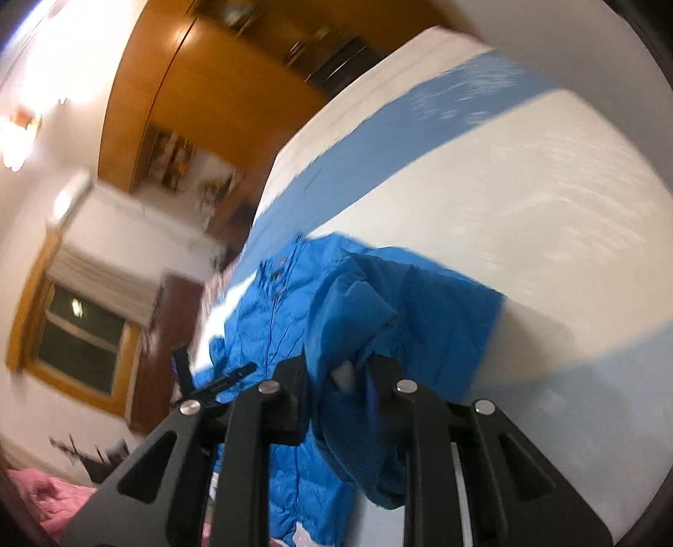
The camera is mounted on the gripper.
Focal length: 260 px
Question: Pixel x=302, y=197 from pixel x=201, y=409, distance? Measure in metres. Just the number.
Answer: 0.58

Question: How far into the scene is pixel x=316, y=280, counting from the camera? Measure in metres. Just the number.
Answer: 0.42

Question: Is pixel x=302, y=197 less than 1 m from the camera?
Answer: yes

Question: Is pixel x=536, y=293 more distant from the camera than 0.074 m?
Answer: yes

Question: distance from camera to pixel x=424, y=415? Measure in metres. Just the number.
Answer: 0.06

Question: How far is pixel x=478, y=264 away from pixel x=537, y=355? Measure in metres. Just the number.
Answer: 0.10

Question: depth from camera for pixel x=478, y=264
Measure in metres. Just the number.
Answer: 0.22

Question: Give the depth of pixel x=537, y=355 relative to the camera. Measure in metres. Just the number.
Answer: 0.15

